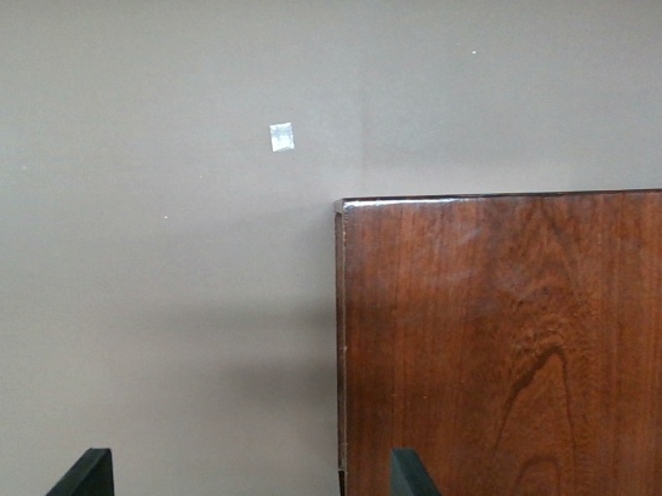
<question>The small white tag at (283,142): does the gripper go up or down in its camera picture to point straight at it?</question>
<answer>up</answer>
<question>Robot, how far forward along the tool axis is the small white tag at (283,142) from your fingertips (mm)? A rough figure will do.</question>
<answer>roughly 393 millimetres</answer>
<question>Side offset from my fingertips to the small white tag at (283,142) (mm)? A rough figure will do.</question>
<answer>10 millimetres right</answer>
